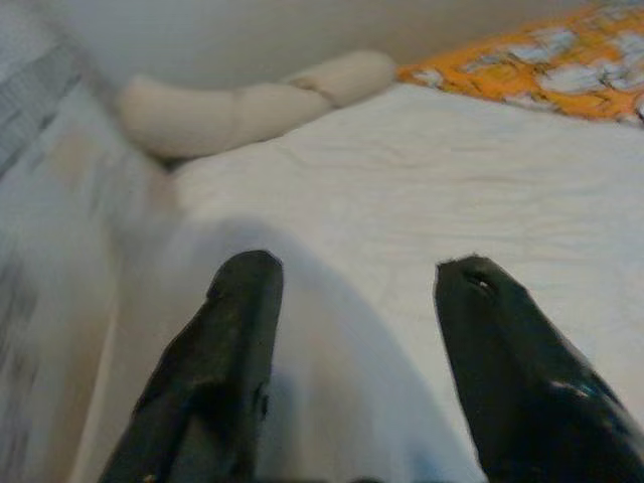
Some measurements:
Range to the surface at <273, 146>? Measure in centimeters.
Roughly 93.4 cm.

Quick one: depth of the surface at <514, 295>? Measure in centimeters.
Roughly 7.7 cm.

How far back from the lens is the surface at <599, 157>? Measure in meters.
Roughly 0.630 m.

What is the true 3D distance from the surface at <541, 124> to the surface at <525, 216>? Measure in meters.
Roughly 0.313 m.

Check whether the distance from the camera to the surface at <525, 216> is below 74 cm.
Yep.

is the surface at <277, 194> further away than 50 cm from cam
Yep.

